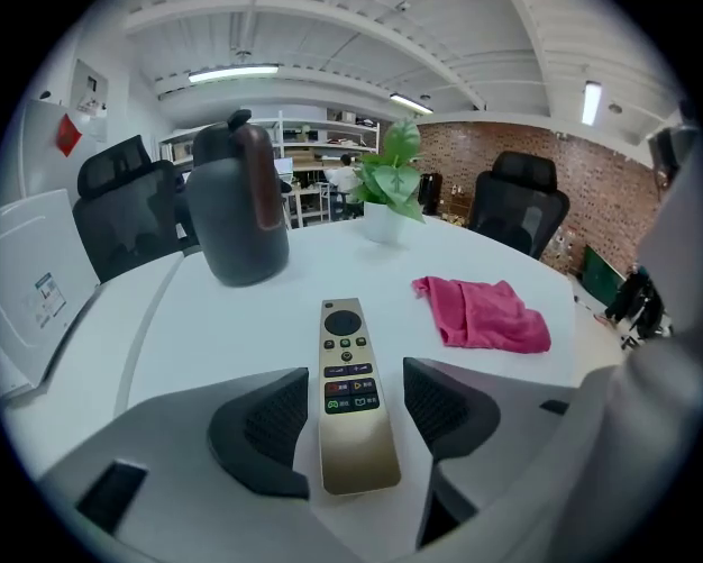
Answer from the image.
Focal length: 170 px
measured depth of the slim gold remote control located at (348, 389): 8.5 centimeters
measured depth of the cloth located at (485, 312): 15.6 centimeters
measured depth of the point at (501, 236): 71.9 centimeters
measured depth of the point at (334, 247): 34.4 centimeters
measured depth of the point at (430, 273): 26.2 centimeters
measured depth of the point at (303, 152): 231.6 centimeters
